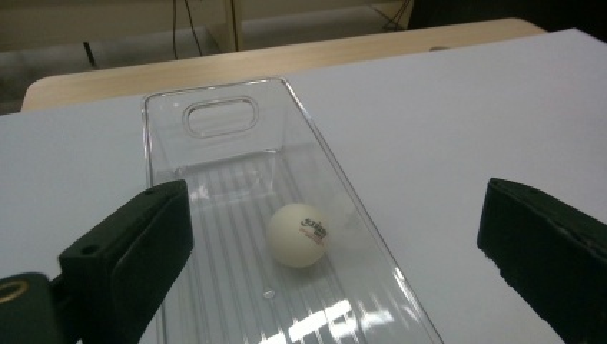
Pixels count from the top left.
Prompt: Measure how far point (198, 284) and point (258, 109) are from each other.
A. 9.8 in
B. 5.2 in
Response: B. 5.2 in

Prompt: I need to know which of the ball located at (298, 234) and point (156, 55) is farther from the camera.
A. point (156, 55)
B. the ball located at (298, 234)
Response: A. point (156, 55)

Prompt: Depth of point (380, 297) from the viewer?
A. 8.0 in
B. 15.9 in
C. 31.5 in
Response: A. 8.0 in

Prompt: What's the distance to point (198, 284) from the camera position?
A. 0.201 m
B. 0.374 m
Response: A. 0.201 m

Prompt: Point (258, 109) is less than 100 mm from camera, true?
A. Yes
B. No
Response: B. No

